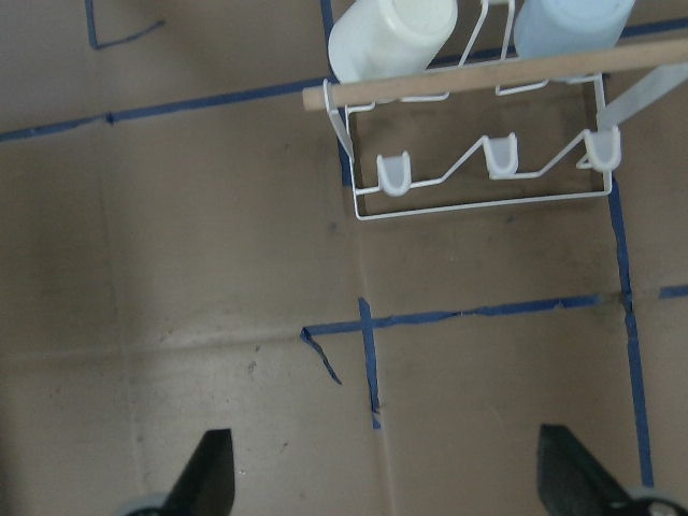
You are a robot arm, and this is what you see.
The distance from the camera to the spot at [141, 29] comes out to fifty centimetres.
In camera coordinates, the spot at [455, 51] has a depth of forty-seven centimetres.
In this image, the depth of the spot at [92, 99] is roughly fifty-one centimetres.
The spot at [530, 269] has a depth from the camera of forty-six centimetres.
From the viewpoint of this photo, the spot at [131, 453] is fifty-one centimetres away.
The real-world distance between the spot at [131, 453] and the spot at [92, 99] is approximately thirty-six centimetres.
